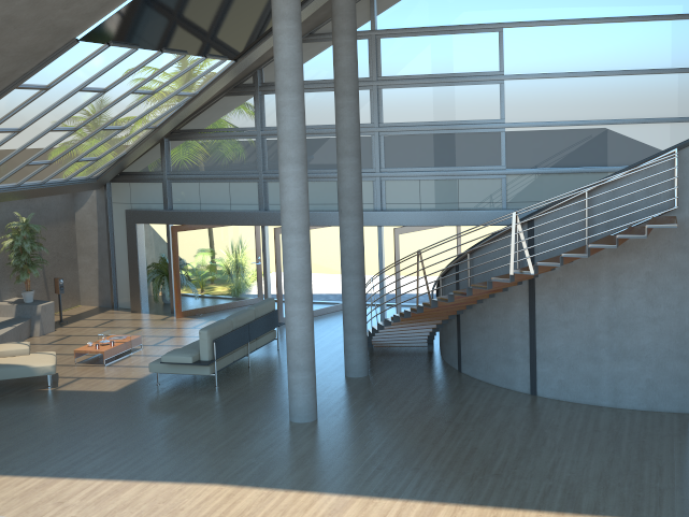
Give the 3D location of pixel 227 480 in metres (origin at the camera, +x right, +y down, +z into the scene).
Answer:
(-1.31, 2.50, 10.91)

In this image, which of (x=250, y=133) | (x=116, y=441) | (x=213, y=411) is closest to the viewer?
(x=116, y=441)

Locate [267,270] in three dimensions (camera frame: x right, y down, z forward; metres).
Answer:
(-1.59, 0.24, 19.79)

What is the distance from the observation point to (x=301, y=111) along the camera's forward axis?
40.7ft

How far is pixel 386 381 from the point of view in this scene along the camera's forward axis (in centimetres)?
1480

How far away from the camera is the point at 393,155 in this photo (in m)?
18.5

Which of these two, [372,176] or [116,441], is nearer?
[116,441]

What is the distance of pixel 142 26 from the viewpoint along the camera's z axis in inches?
545

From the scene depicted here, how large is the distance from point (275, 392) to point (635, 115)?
843 cm

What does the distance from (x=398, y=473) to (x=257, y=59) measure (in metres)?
10.3

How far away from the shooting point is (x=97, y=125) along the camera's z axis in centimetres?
1729

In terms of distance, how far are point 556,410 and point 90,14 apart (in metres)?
8.19

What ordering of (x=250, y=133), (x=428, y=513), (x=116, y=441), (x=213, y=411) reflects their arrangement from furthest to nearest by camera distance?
(x=250, y=133) > (x=213, y=411) > (x=116, y=441) > (x=428, y=513)

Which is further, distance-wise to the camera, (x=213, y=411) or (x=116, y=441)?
(x=213, y=411)

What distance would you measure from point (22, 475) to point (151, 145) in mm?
10165

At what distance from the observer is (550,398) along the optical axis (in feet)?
44.2

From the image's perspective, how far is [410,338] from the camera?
53.7 ft

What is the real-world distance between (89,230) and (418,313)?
11.0 metres

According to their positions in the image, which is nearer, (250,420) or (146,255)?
(250,420)

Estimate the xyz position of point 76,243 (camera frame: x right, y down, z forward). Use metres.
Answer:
(-6.16, -0.35, 22.27)

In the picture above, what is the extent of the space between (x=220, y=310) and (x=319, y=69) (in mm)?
5864

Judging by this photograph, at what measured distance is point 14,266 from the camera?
63.8 feet

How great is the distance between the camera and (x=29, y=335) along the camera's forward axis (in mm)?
19166
